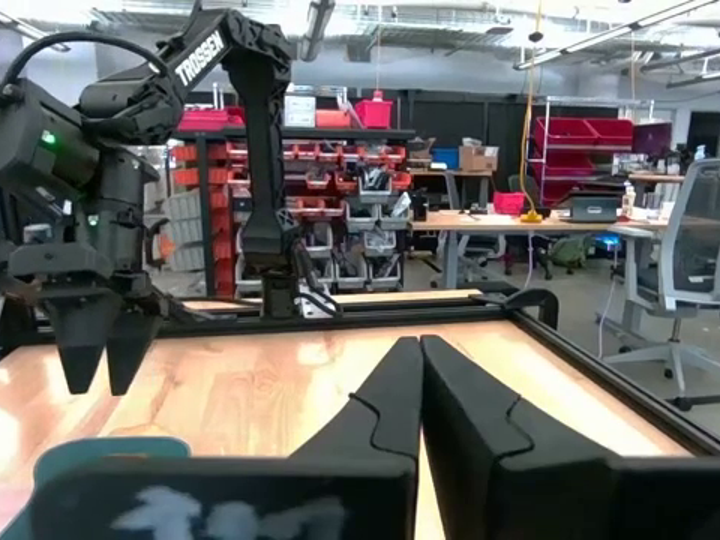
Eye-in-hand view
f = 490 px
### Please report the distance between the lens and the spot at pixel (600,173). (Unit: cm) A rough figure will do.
About 359 centimetres

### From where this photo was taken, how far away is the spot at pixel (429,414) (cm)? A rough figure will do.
About 9 centimetres

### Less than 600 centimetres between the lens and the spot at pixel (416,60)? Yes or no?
Yes

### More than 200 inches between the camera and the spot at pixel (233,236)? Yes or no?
No

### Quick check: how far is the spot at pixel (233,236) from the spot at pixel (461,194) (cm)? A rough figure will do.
About 191 centimetres

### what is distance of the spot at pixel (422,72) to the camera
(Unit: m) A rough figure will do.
About 4.66 metres

